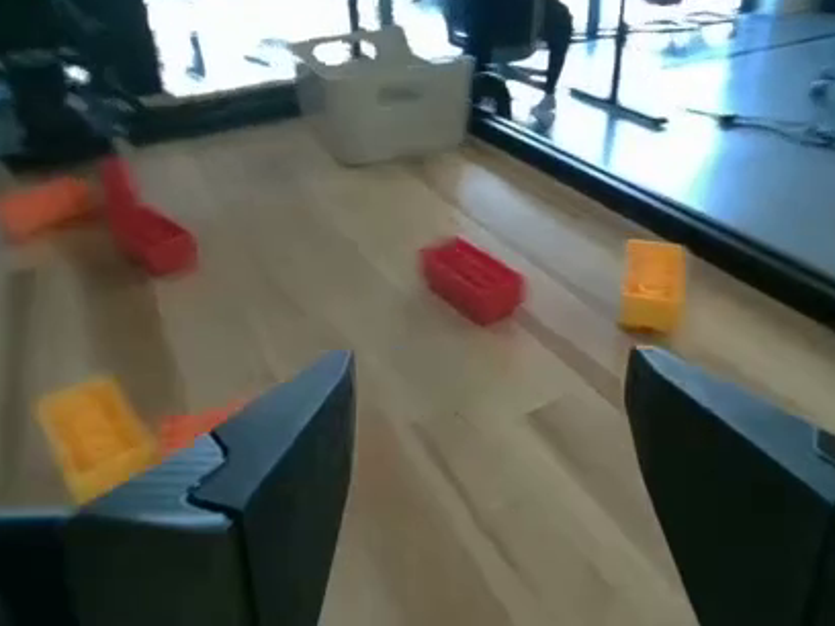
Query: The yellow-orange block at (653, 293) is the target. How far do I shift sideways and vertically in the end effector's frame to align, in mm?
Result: right: 107 and down: 86
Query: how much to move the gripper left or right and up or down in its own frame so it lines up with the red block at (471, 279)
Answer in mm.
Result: right: 10 and down: 87
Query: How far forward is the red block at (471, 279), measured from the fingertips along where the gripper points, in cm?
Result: 26.0
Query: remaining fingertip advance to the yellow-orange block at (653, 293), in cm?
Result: 23.6
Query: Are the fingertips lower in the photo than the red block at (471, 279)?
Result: yes
